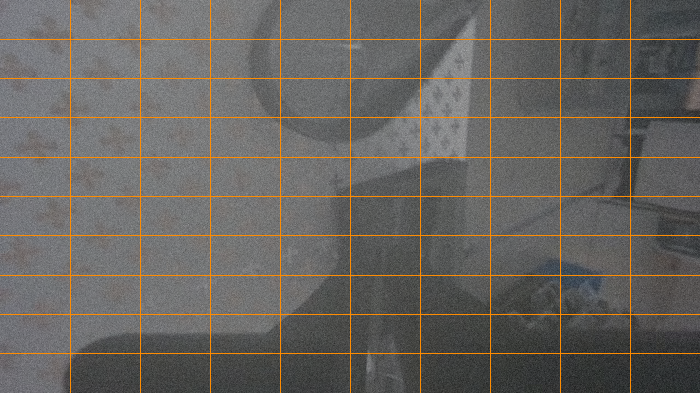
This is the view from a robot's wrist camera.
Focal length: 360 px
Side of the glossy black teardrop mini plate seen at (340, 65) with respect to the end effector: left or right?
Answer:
left
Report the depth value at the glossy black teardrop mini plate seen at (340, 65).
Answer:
~11.0 cm
